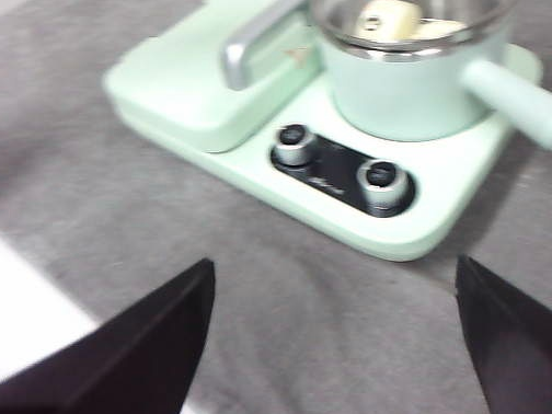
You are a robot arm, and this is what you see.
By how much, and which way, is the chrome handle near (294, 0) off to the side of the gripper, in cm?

3.5 cm left

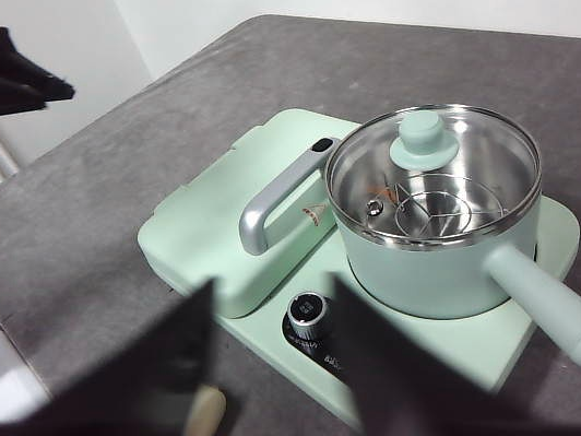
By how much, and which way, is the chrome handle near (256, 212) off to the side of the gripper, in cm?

1.3 cm left

